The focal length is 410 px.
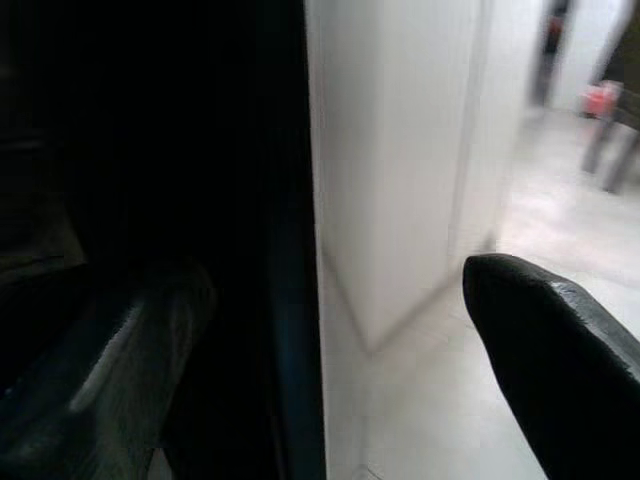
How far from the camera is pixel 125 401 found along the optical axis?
0.06 metres

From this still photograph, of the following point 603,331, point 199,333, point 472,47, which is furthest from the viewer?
point 472,47

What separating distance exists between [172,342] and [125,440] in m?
0.02

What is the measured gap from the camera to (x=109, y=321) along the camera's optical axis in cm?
6.6

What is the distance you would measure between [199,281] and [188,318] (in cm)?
1.0

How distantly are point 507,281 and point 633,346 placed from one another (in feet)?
0.08

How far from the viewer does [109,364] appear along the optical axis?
61 millimetres

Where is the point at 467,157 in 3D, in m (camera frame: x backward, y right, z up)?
(-0.919, 0.335, 0.179)

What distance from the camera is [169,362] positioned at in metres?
0.08

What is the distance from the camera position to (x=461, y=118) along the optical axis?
2.854 feet

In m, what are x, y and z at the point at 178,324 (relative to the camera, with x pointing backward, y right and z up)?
(-0.081, -0.028, -0.018)

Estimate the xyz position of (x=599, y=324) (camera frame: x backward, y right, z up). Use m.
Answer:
(-0.064, 0.044, -0.014)

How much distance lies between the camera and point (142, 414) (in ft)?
0.22

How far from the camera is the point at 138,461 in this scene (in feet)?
0.22

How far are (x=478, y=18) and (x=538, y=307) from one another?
3.056 feet

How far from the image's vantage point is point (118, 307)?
0.226 feet

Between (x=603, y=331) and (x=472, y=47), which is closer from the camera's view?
(x=603, y=331)

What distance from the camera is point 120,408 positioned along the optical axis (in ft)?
0.20

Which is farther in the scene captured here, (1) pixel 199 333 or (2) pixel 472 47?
(2) pixel 472 47

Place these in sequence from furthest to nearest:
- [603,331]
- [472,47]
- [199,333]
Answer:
[472,47] → [199,333] → [603,331]

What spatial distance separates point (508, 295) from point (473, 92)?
2.991 feet

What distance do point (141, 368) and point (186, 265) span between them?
0.03m
